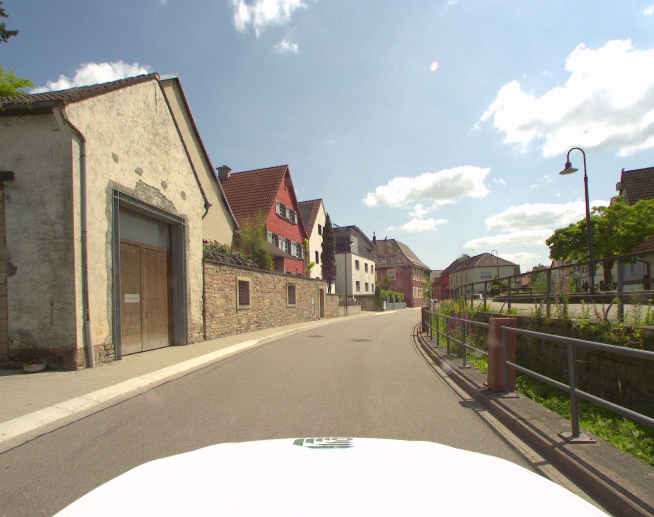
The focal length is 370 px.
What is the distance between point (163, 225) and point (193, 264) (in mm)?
1608

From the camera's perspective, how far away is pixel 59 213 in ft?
25.5

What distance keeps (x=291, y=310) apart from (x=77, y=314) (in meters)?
14.4

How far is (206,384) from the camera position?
6552 mm

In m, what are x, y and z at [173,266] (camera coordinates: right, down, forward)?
(-5.11, 0.26, 12.03)

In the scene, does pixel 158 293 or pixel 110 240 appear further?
pixel 158 293

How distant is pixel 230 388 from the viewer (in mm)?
6339

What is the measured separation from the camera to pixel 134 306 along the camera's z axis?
10.0 m

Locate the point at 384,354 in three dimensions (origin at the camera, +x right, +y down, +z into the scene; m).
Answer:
(1.65, 2.76, 10.45)

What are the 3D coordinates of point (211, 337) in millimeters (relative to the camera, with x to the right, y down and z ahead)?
(-4343, 2941, 13361)

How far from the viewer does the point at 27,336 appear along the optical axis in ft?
24.6

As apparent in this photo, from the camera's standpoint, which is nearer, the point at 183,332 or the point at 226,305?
the point at 183,332

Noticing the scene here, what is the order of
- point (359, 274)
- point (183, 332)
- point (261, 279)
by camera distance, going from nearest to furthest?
point (183, 332) < point (261, 279) < point (359, 274)

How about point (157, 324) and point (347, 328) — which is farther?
point (347, 328)

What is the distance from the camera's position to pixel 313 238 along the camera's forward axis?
33884 mm

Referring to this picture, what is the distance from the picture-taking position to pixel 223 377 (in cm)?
717

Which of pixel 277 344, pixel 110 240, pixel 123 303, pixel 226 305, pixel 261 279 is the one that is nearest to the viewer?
pixel 110 240

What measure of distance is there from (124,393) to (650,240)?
2452cm

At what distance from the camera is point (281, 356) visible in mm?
10027

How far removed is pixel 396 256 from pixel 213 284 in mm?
54177

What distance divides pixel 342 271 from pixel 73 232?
41.5 m

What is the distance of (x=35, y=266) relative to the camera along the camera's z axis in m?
7.66

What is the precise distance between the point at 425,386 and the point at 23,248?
342 inches
